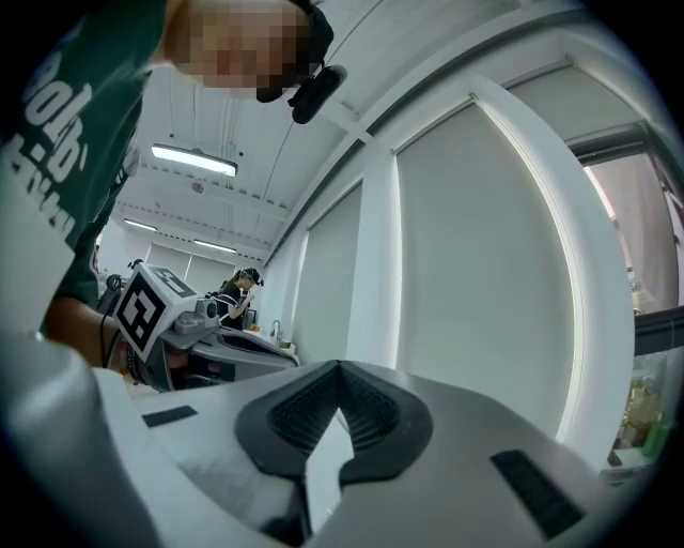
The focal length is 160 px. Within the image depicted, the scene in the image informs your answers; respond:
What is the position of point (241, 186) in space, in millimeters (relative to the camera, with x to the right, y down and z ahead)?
(-1545, -1364, 2035)

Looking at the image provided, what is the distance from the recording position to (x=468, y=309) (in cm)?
54.9

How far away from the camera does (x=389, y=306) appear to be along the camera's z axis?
847 mm

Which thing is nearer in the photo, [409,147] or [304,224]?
[409,147]

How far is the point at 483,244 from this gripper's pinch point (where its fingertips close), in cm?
75.1

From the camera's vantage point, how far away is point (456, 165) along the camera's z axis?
2.176 feet

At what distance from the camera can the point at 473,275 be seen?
0.56 m

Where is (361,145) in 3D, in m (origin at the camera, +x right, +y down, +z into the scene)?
(0.192, -1.327, 1.364)

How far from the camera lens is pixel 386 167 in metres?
1.02

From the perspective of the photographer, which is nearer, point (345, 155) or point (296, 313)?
point (345, 155)

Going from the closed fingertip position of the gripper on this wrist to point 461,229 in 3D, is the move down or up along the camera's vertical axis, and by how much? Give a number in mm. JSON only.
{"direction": "up", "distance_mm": 268}

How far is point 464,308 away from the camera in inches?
22.24

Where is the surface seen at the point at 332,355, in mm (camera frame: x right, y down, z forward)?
(-79, 639, 1225)

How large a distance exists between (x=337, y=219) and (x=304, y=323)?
3.896 ft

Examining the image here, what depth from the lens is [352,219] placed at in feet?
4.61

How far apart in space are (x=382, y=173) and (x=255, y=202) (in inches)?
84.82

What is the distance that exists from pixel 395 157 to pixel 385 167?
237 mm

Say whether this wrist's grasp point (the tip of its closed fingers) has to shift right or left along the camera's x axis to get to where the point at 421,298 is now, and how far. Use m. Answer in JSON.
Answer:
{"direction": "right", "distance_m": 0.397}

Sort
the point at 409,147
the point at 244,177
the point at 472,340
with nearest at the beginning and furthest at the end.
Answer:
the point at 472,340, the point at 409,147, the point at 244,177

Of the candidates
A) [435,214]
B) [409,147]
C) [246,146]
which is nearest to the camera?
[435,214]

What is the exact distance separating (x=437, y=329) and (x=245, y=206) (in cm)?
282.4

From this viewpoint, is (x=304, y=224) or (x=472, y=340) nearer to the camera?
(x=472, y=340)

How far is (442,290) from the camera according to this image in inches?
26.16

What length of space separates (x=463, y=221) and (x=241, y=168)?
2.49 m

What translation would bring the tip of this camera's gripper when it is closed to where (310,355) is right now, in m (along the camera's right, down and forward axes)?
(-0.315, 0.740, 1.399)

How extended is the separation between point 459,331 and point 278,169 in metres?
2.39

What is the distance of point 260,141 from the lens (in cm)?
136.4
